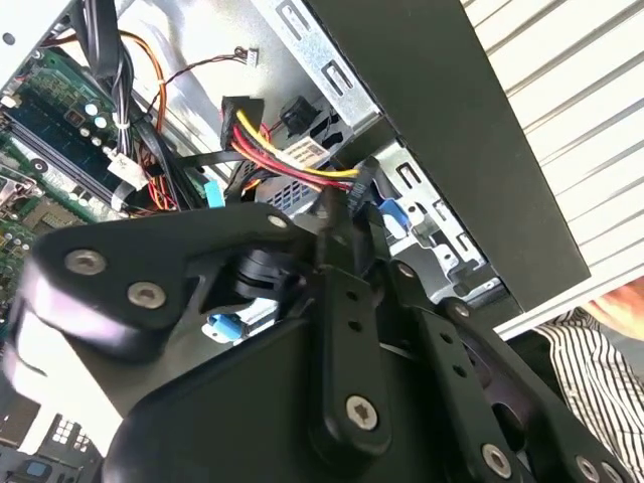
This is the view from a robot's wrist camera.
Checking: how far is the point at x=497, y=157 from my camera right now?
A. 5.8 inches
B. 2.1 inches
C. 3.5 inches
A.

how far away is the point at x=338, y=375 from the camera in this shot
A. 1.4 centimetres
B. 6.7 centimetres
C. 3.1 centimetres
B.

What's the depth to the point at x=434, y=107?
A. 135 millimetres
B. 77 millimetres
A.

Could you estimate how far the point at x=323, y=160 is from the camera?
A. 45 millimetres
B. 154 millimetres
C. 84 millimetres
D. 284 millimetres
B.

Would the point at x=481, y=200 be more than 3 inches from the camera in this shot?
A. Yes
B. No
A.

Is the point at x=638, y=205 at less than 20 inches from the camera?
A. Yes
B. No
A.

